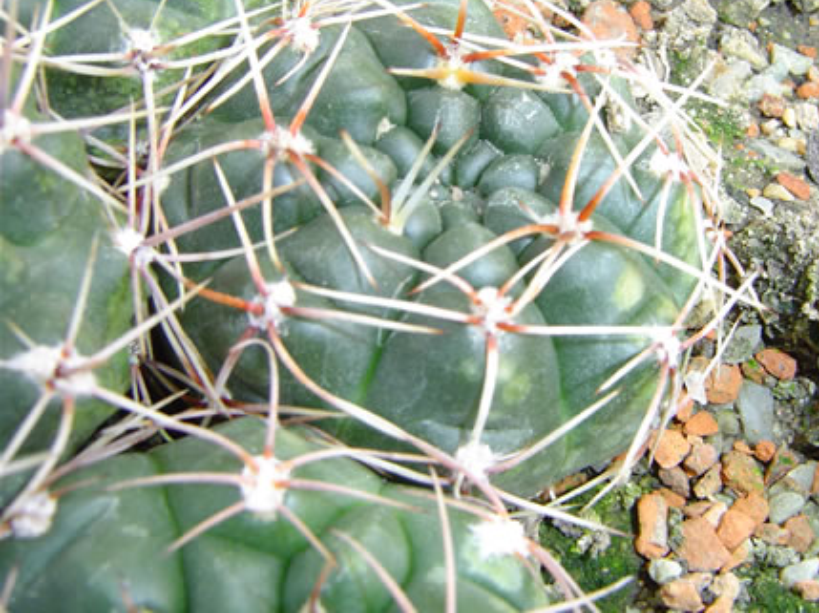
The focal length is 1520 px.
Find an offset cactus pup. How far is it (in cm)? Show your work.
Pixel: (445, 239)
Edges: (193, 125), (674, 338)
Span in pixels = sqrt((674 - 193)^2 + (338 - 125)^2) = 526 px
Real span: about 6.1 cm
Depth = focal length * real span / span in pixels = 1520 * 6.1 / 526 = 17.6 cm
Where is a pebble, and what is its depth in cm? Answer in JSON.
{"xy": [756, 411], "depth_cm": 22.5}
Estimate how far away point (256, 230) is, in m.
0.17
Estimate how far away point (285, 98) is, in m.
0.18
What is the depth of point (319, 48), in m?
0.18
